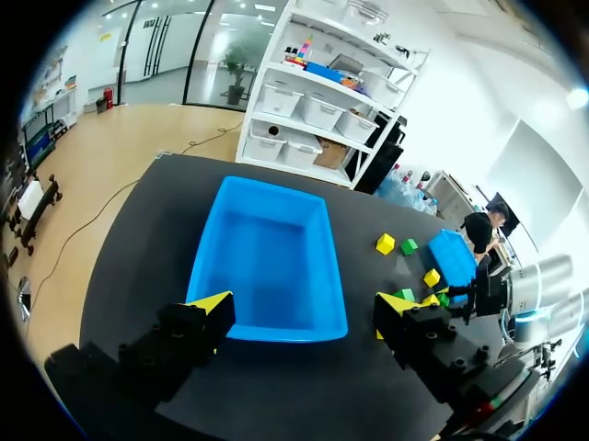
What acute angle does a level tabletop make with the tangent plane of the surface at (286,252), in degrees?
0 degrees
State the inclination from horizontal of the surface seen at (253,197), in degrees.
88 degrees
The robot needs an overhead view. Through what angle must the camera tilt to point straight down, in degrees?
47 degrees
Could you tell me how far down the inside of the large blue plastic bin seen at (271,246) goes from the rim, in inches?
2.7 in
